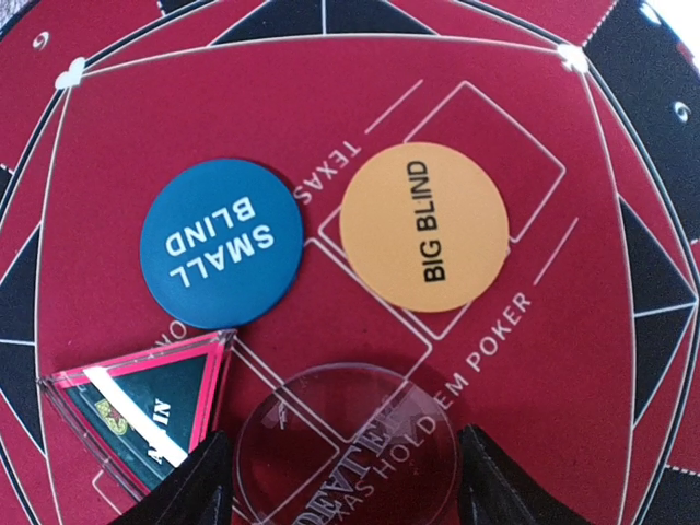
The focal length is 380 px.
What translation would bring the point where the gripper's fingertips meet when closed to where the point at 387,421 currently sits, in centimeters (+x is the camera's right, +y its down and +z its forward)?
(1.1, -0.8, 0.1)

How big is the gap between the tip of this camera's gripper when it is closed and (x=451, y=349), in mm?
40

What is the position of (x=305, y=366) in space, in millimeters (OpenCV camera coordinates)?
(-9, 29, 99)

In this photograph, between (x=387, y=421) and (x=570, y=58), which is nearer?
(x=387, y=421)

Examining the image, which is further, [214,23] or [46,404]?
[214,23]

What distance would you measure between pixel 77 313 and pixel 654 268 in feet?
0.651

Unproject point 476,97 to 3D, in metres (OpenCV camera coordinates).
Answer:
(0.045, -0.054, 0.113)

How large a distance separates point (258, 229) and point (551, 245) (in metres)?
0.088

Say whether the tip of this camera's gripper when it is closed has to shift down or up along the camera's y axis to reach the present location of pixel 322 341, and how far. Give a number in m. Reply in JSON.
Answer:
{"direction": "up", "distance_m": 0.030}

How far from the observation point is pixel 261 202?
0.102 metres

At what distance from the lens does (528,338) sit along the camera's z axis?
0.100 m

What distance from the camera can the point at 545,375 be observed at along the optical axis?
98 millimetres

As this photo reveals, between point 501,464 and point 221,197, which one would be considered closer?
point 501,464

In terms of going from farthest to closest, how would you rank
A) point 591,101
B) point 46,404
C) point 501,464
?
point 591,101
point 46,404
point 501,464

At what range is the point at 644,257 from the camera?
10.5cm

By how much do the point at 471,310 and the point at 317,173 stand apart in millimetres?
59

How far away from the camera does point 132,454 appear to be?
3.57 inches

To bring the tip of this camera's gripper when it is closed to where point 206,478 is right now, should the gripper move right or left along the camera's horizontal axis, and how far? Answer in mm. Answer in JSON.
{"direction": "left", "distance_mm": 31}

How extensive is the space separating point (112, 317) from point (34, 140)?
8.3 cm

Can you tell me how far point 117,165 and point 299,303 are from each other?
7.6 cm

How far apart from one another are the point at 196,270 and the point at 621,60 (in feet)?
0.621

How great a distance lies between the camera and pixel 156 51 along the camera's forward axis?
0.377 feet

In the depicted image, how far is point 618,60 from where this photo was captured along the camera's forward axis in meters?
0.119

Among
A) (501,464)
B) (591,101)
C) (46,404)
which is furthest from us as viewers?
(591,101)

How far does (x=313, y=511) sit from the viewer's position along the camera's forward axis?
9.1 centimetres

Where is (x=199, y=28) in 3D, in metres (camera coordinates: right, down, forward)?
(-0.053, -0.087, 0.117)

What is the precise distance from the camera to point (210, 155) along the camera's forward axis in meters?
0.108
